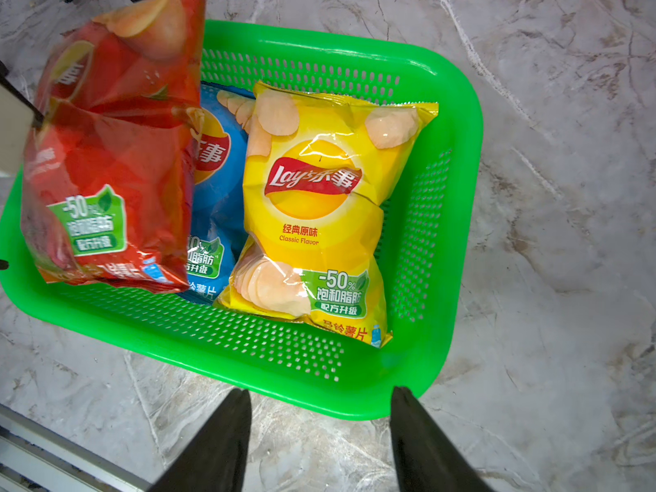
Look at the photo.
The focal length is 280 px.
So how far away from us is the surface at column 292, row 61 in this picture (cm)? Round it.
The camera is 25 cm from the surface at column 292, row 61.
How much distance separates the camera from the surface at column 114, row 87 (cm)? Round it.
Looks like 18 cm.
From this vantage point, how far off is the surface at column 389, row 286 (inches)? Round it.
Approximately 11 in.
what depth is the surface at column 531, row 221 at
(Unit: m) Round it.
About 0.29 m.
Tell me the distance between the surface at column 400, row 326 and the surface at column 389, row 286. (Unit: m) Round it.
They're about 0.05 m apart.
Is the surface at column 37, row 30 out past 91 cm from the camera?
no
